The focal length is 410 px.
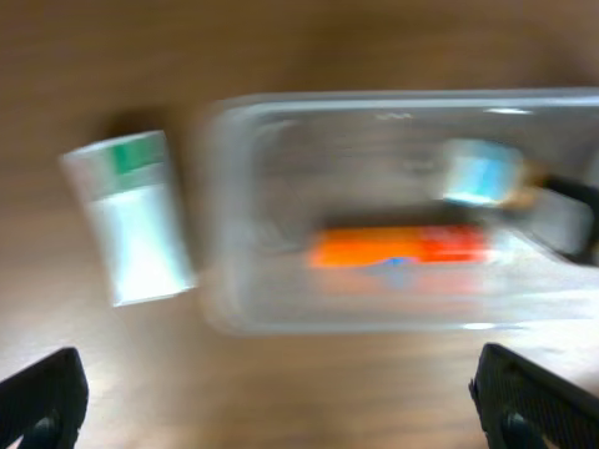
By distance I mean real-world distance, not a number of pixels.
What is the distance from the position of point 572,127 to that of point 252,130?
0.788 feet

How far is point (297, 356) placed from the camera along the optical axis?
1.175 ft

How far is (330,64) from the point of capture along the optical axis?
0.291 m

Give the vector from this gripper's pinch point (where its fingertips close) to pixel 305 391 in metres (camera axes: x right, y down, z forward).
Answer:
(0.009, 0.118, 0.274)

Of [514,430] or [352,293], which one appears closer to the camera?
[514,430]

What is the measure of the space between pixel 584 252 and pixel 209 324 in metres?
0.282

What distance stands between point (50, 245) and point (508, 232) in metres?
0.372

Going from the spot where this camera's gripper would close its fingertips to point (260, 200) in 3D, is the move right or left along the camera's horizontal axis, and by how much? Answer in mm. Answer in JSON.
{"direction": "left", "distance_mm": 27}

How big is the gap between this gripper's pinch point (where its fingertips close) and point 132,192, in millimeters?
224

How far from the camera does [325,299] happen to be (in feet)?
1.128

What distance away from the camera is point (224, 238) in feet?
1.067

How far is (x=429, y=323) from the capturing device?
0.353 m

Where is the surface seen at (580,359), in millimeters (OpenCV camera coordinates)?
(252, 122, 369)

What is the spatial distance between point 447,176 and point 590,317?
0.620 ft

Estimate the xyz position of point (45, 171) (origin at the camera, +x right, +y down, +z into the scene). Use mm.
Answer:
(-196, -41, 304)

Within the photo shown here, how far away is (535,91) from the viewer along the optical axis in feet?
0.989

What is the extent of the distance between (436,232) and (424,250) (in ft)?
0.052

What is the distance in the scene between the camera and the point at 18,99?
0.947ft

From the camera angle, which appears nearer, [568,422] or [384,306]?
[568,422]

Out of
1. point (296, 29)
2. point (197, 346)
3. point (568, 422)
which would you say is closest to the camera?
point (568, 422)

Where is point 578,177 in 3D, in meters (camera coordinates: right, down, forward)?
(0.217, -0.036, 0.321)

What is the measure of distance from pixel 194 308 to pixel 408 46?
0.868 ft

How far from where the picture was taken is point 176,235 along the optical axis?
32.2 centimetres

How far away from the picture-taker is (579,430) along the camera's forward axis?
2.56 inches

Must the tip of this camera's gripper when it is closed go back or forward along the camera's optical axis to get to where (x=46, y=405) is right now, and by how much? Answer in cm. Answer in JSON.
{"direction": "back", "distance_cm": 1.7}

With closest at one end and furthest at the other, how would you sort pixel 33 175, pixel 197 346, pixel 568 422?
pixel 568 422, pixel 33 175, pixel 197 346

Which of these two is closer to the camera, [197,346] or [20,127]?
[20,127]
